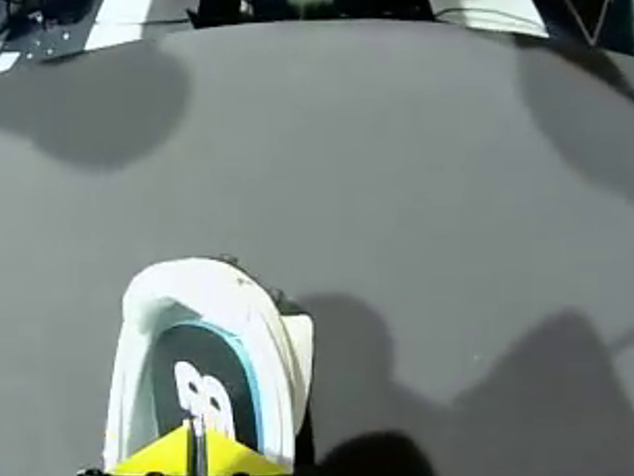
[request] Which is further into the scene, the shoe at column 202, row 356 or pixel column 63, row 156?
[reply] pixel column 63, row 156
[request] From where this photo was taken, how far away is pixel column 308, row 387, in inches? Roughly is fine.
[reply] ~10 in
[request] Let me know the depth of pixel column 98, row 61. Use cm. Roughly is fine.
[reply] ~36 cm
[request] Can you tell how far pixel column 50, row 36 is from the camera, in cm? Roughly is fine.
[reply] ~148 cm
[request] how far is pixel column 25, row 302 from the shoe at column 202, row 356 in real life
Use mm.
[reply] ~192 mm
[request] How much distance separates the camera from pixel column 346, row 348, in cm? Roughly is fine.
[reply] ~26 cm
